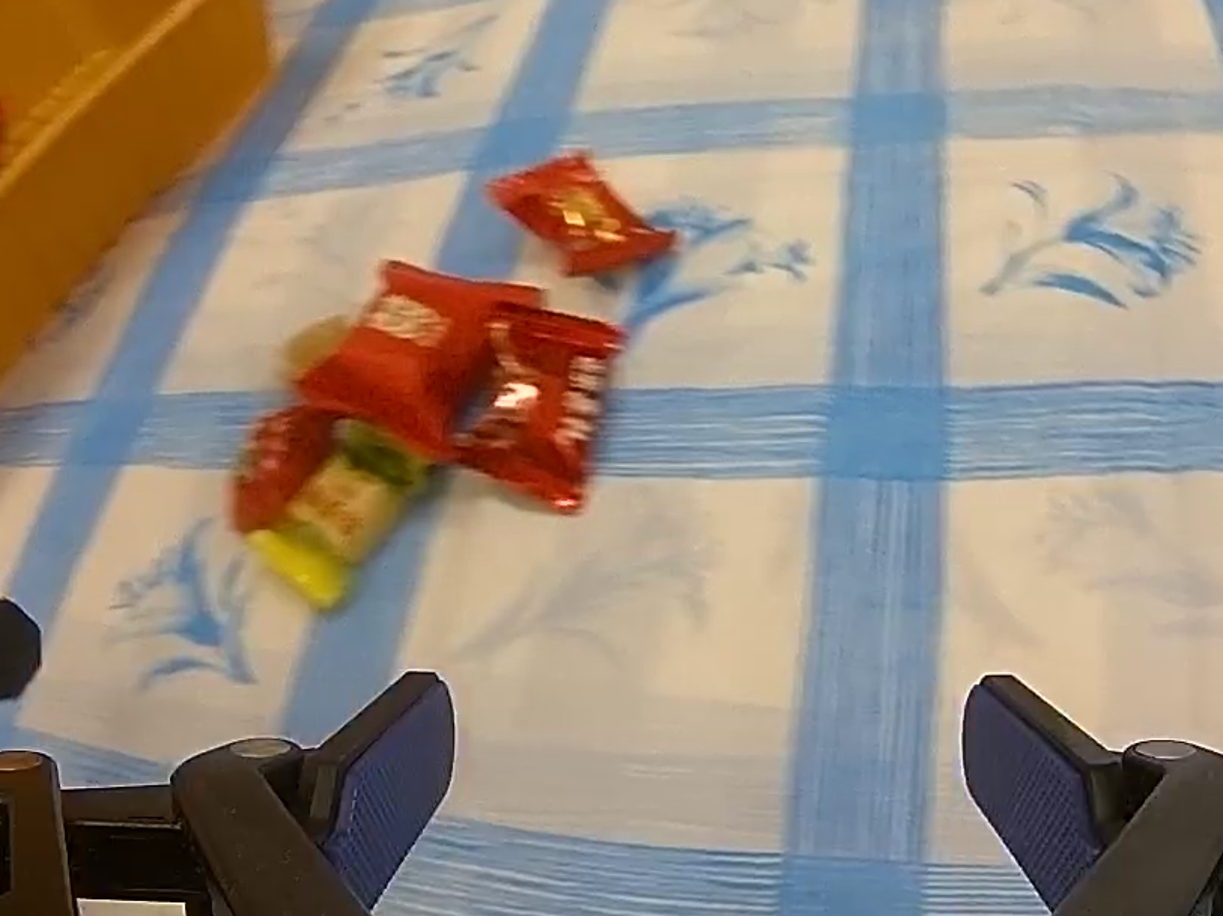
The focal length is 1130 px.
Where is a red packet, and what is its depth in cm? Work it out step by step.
Pixel: (531, 439)
Endpoints: (486, 392), (597, 420)
Size in pixels = √((597 - 486)² + (420 - 392)²) = 114 px
Physical size ≈ 2.7 cm
Depth = focal length · physical size / size in pixels = 1130 · 2.7 / 114 = 26.8 cm
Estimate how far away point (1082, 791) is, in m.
0.095
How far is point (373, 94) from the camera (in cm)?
39.2
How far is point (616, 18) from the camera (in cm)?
38.5
